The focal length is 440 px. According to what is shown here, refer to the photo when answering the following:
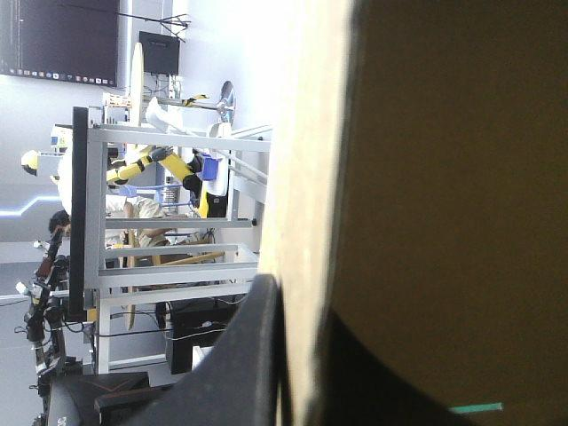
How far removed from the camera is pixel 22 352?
301.2 centimetres

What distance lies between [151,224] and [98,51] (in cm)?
264.1

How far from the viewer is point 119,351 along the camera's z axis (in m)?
2.952

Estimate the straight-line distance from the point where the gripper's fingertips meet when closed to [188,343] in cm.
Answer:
297.0

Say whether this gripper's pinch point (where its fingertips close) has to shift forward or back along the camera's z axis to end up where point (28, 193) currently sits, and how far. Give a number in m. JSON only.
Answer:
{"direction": "forward", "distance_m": 3.977}

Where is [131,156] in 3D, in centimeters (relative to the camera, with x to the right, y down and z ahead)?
(-85.6, -19.9, 253.6)

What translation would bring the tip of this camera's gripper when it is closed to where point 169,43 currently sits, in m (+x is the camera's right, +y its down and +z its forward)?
(-1.093, -1.486, 4.207)

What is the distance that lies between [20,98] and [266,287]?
4.626 metres

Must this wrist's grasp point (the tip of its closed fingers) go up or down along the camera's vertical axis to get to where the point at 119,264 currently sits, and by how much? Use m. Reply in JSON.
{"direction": "down", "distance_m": 0.381}

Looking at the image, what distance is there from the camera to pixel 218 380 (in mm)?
71

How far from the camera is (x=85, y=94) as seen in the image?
4.206m

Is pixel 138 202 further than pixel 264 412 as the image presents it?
Yes

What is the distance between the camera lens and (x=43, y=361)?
2182 millimetres

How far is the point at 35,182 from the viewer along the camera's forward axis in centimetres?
410.9

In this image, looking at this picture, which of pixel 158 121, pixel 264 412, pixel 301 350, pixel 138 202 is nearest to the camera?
pixel 264 412

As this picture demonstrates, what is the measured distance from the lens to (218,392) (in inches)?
2.63

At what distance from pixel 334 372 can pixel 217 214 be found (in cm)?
264.9

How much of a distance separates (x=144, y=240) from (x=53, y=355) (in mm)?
922

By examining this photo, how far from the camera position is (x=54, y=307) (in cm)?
217.0

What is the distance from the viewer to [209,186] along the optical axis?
2.674m

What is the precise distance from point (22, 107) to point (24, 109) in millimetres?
20

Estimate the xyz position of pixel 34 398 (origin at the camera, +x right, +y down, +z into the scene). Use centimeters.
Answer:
(-154.6, 130.1, 278.2)

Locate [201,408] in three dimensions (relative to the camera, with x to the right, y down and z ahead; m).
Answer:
(-0.011, 0.031, 0.062)

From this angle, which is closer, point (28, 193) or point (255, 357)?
point (255, 357)

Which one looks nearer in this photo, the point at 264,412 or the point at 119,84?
the point at 264,412

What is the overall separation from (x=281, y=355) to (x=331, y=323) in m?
0.012

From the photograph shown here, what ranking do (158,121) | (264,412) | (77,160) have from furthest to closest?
(158,121), (77,160), (264,412)
